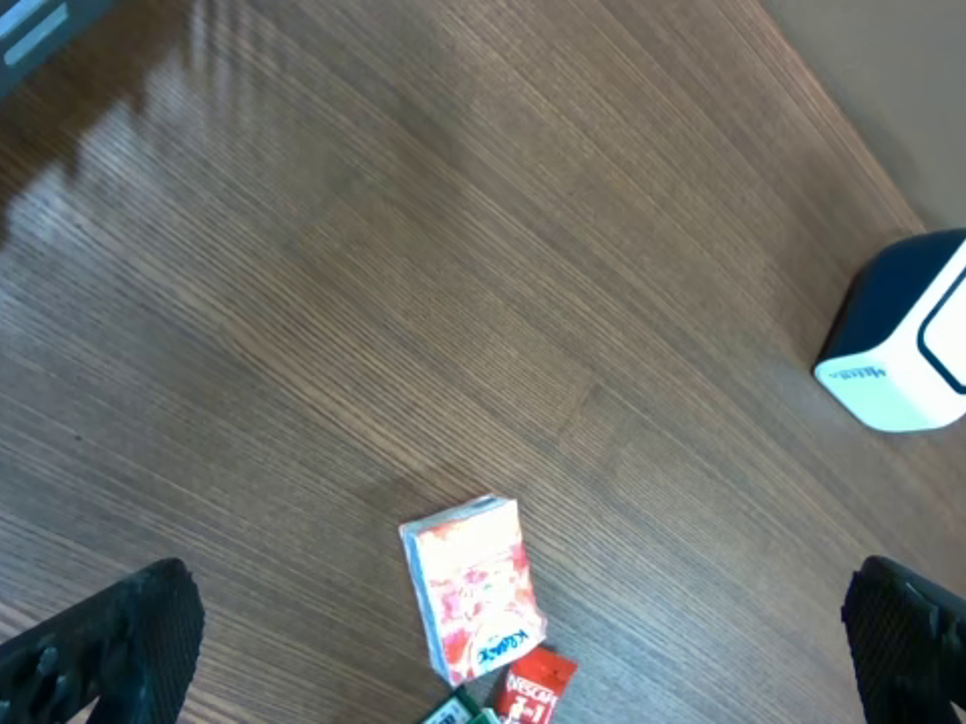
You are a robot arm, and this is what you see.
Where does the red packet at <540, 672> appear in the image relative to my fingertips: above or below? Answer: below
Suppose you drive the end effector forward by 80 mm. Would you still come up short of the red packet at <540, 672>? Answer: yes
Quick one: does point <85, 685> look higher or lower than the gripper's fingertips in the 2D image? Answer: lower
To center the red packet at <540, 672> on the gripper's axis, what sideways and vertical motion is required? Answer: 6 mm to the right, then 219 mm down
